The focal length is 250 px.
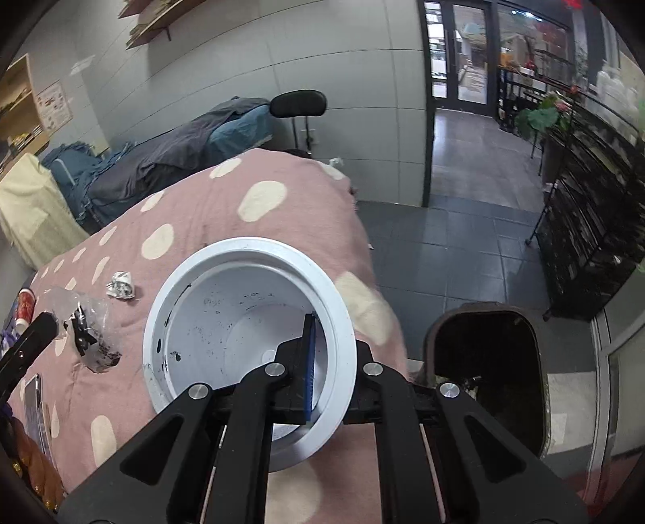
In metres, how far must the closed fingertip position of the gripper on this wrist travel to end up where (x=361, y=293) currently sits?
0.096

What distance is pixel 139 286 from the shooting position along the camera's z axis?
0.295 meters

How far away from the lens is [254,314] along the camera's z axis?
124 mm

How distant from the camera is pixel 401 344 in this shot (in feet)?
0.753

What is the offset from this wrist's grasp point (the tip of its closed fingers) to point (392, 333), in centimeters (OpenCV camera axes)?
(6.5, 3.2, 9.4)

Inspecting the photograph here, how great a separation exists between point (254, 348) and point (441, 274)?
1.070m

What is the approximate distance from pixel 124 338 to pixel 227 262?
27.0 centimetres

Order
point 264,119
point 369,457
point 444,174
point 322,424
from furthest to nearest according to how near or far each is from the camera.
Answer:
point 444,174, point 264,119, point 369,457, point 322,424

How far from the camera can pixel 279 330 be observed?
0.124 m

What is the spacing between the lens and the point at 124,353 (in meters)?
0.213

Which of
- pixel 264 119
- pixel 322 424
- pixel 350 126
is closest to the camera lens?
pixel 322 424

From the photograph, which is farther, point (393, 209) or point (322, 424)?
point (393, 209)

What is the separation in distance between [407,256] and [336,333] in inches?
44.39

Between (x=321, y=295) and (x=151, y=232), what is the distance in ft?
1.362

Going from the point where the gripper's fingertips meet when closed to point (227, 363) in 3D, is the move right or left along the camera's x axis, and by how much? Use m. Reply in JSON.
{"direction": "left", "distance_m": 0.054}

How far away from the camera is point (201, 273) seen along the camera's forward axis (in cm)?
10.5

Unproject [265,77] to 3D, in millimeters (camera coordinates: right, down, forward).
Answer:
(-310, -981, 1034)

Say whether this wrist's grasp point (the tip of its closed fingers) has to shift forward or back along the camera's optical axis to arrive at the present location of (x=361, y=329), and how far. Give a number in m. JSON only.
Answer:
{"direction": "forward", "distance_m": 0.062}

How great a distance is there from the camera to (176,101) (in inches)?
49.43

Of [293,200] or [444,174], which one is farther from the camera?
[444,174]

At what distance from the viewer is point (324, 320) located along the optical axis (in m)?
0.085

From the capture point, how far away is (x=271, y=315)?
0.404 ft

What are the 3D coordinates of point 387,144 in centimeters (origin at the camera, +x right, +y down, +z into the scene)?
(32.9, -60.5, 114.9)

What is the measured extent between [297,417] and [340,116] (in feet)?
4.314

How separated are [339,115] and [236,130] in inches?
21.59

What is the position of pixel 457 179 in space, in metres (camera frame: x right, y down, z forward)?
(1.085, -0.664, 1.723)
